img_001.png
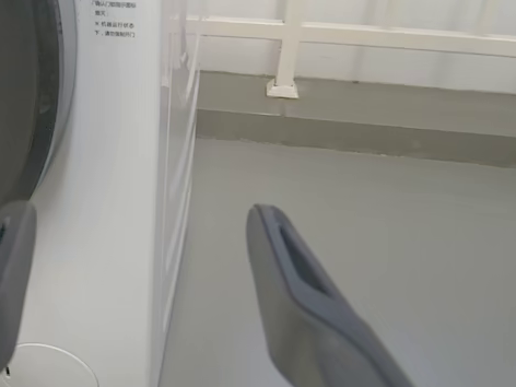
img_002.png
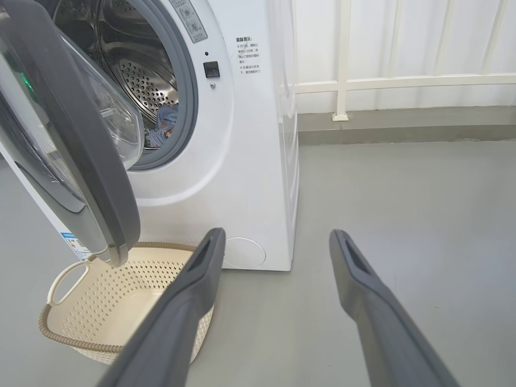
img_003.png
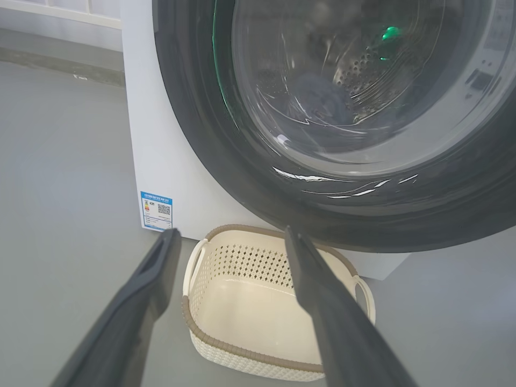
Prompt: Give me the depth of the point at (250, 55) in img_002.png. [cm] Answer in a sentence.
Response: The distance between the camera and the point at (250, 55) in img_002.png comes out to 36cm.

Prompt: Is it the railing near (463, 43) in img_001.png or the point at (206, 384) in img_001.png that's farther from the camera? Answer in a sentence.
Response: Checking the railing near (463, 43) in img_001.png against the point at (206, 384) in img_001.png, the farther from the camera turns out to be the railing near (463, 43) in img_001.png.

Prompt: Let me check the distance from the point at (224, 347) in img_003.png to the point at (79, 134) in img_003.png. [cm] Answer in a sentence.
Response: distance from the point at (224, 347) in img_003.png to the point at (79, 134) in img_003.png is roughly 77cm

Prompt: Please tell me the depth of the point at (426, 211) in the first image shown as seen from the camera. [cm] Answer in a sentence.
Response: The range from the camera to the point at (426, 211) in the first image shown is 111cm.

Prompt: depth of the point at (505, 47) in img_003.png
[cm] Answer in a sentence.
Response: The image puts the point at (505, 47) in img_003.png at a depth of 32cm.

